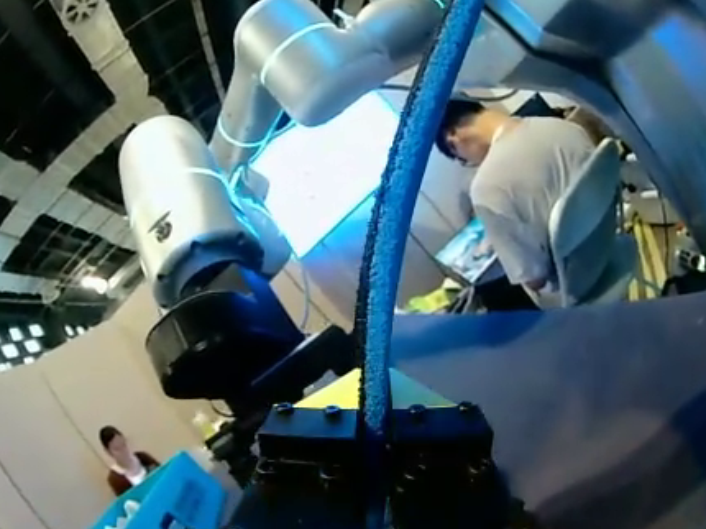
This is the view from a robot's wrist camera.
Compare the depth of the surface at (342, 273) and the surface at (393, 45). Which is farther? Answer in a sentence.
For the surface at (342, 273) versus the surface at (393, 45), the deeper object is the surface at (342, 273).
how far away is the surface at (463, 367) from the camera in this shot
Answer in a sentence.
From the viewpoint of this photo, the surface at (463, 367) is 0.459m away.
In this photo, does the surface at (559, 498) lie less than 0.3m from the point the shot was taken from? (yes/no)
yes
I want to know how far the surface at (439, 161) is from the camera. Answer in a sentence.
The camera sees the surface at (439, 161) at a depth of 1.965m.
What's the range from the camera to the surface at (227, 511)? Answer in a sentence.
The surface at (227, 511) has a depth from the camera of 0.532m.
